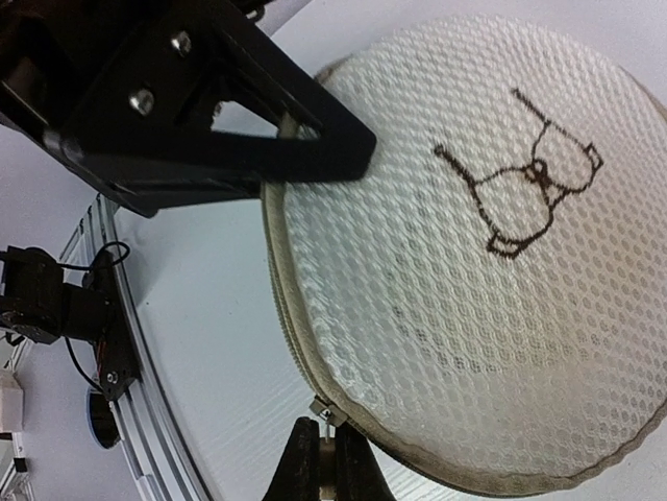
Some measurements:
The difference in camera distance, the surface at (x=78, y=463) minus the surface at (x=496, y=374), is 27.2 cm.
Looking through the camera, the surface at (x=306, y=232) is about 9.8 cm away.
From where the picture was taken, the surface at (x=362, y=240) is about 9.7 cm away.
